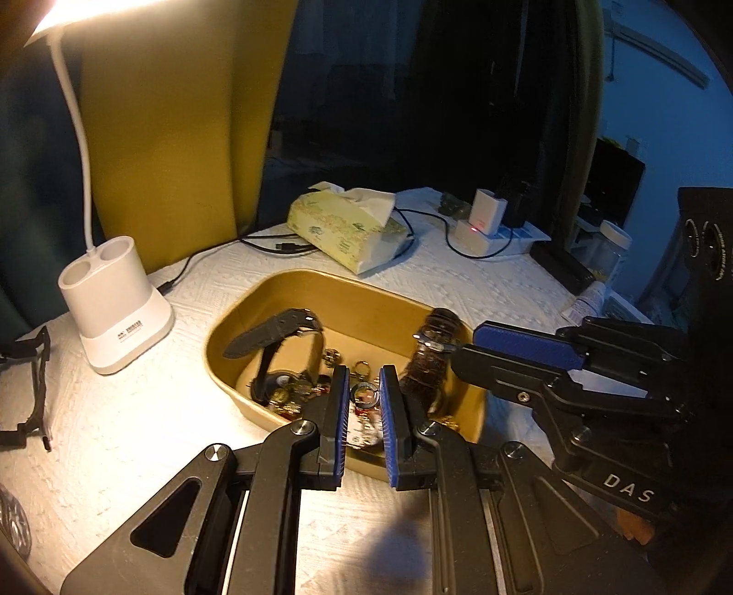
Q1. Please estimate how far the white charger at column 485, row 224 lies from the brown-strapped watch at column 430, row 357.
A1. 11.8 in.

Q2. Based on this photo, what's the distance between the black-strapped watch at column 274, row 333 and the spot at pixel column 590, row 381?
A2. 11.9 in.

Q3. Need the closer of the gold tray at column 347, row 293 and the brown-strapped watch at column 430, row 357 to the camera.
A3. The brown-strapped watch.

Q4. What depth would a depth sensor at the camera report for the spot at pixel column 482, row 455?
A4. 2.6 in.

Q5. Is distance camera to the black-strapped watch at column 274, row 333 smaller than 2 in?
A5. No.

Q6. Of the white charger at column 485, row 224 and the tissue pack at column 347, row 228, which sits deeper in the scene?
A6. The white charger.

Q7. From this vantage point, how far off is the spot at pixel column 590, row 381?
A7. 8.5 in.

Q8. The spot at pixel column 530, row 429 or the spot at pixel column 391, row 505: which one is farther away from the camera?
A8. The spot at pixel column 530, row 429.

